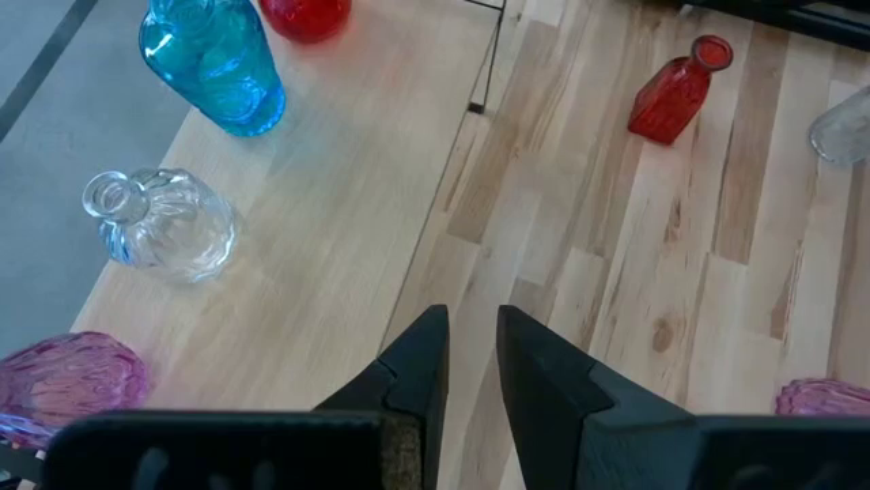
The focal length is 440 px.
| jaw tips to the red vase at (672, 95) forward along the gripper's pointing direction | 0.36 meters |
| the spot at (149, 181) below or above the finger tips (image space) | Above |
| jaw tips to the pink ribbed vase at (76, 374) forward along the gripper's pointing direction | 0.10 meters |
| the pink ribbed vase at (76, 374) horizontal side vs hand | Left |
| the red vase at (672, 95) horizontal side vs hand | Right |
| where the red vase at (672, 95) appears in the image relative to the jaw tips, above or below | Above |
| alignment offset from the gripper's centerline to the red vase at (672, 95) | Right 0.22 meters and up 0.05 meters |
